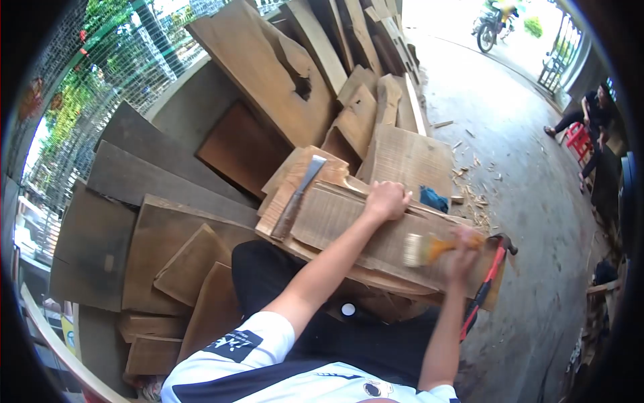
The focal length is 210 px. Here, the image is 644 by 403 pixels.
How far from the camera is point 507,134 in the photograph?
3.605 ft

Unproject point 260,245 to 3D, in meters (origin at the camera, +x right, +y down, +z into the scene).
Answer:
(-0.175, 0.117, 0.585)

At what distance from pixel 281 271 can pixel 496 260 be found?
615 millimetres

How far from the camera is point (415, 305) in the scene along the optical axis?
57.5 centimetres

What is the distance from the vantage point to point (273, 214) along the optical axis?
0.52 metres

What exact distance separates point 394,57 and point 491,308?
59.95 inches

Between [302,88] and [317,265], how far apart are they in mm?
636

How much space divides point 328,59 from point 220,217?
76.4 cm

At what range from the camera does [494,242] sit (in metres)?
0.42

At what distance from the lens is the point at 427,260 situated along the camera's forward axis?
0.40m

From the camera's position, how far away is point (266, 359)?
21.6 cm

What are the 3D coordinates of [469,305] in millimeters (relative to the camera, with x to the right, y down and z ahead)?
(391, 260, 387)

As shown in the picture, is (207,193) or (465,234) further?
(207,193)

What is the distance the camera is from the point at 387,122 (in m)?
0.95

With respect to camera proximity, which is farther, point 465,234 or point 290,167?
point 290,167

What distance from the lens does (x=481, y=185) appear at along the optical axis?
1010mm

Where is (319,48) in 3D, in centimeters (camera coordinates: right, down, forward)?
(0.0, -64.4, 67.4)

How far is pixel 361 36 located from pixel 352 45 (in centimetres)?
11.2

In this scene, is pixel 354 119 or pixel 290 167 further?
pixel 354 119

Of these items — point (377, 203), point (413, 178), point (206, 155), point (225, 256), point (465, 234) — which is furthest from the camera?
point (413, 178)

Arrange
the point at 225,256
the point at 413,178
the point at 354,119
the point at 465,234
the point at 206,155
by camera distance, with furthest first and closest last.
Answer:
the point at 354,119
the point at 413,178
the point at 225,256
the point at 206,155
the point at 465,234

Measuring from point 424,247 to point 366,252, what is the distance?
5.30 inches

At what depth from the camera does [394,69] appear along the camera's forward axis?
47.57 inches
